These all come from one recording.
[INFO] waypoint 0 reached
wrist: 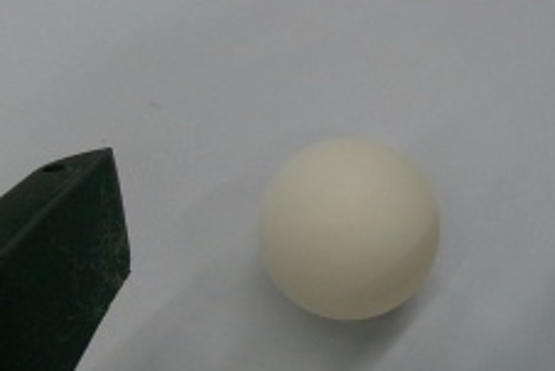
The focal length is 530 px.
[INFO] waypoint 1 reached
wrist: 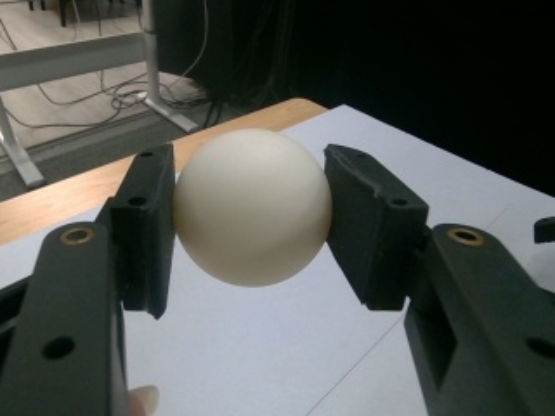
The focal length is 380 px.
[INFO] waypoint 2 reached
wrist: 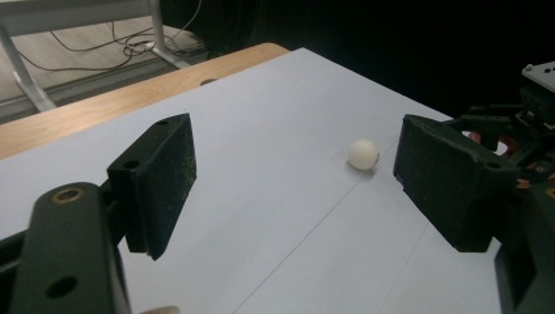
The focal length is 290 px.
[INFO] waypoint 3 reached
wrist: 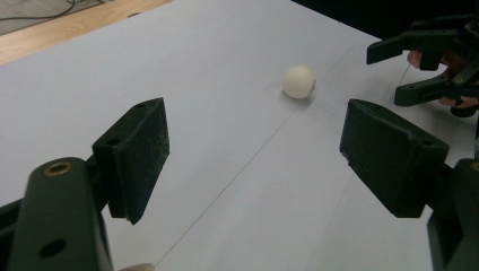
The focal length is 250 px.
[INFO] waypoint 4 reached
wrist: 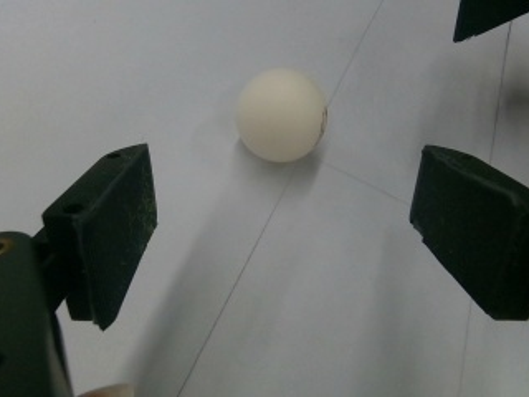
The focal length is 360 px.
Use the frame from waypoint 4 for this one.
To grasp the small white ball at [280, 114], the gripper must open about 3.7 cm.
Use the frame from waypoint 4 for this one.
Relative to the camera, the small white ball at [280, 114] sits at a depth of 14.2 cm.
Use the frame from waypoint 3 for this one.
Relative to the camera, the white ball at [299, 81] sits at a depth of 28.8 cm.
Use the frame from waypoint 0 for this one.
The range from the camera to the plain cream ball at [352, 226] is 10.0 cm.
